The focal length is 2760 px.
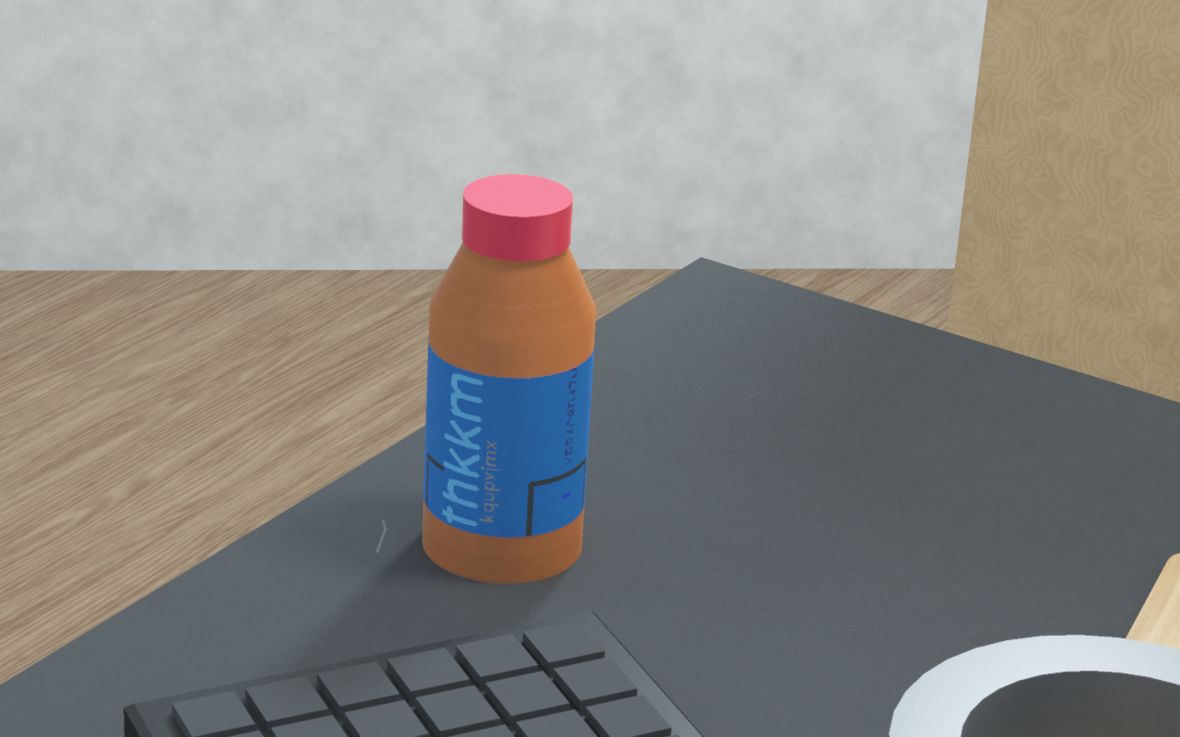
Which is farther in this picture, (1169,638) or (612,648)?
(1169,638)

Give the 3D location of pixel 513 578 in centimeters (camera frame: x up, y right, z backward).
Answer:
(-5.9, -2.1, -77.9)

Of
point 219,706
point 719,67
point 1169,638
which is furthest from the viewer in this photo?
point 719,67

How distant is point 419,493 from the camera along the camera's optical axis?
824mm

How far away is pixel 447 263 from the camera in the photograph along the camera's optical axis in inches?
123.17

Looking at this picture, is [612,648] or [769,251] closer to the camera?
[612,648]

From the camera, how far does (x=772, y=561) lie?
0.799m

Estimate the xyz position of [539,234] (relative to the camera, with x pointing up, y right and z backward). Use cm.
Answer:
(3.6, -1.4, -74.2)

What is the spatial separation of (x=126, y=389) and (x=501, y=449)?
2110 mm

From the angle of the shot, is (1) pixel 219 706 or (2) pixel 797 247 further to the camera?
(2) pixel 797 247

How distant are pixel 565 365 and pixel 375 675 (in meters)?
0.109

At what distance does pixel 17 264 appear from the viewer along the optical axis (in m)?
3.064

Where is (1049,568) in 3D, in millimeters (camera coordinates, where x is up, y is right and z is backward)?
(-58, 134, -803)

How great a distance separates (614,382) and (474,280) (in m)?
0.156

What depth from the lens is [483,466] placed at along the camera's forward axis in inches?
30.06

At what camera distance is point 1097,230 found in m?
1.191

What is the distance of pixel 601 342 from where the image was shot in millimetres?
924

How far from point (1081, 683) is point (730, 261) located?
8.268 ft

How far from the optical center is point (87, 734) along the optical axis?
2.300 ft

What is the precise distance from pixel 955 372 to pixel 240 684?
31.6 cm

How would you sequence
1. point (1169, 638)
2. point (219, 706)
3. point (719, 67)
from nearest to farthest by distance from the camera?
point (219, 706)
point (1169, 638)
point (719, 67)

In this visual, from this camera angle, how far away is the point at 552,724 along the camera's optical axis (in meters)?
0.682

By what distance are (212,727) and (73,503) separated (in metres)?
1.972
